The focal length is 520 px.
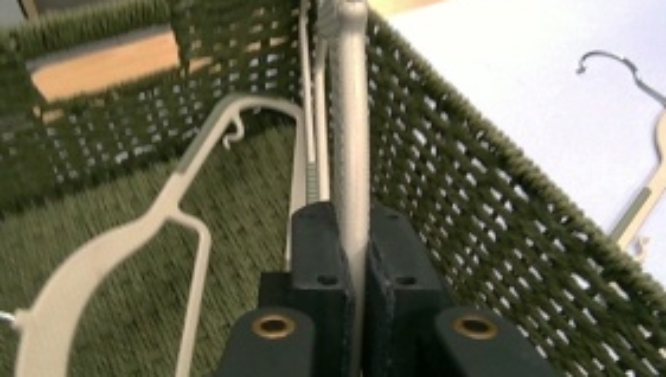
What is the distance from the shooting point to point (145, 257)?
300 mm

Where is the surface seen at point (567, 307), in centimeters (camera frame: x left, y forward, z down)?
(-9.9, 22.4, 5.1)

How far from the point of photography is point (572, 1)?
54.0cm

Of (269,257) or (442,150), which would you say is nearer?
(442,150)

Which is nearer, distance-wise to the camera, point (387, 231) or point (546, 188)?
point (387, 231)

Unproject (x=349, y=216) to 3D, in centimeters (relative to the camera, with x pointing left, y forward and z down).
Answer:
(-0.3, 9.4, 0.5)

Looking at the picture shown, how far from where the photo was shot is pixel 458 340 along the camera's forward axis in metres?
0.067

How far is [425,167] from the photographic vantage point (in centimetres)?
28.2

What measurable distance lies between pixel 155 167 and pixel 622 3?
0.485 m

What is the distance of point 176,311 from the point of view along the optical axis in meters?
0.280

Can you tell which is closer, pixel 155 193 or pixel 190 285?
pixel 190 285

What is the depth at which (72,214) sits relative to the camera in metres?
0.313

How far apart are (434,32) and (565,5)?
14.8cm

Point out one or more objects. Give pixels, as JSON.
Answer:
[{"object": "basket hanger", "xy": [351, 110]}]

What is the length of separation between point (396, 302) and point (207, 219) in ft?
0.857

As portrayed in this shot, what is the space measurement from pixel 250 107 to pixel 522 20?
0.293 metres

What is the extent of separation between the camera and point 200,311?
11.09 inches

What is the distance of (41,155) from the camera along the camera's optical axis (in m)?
0.302
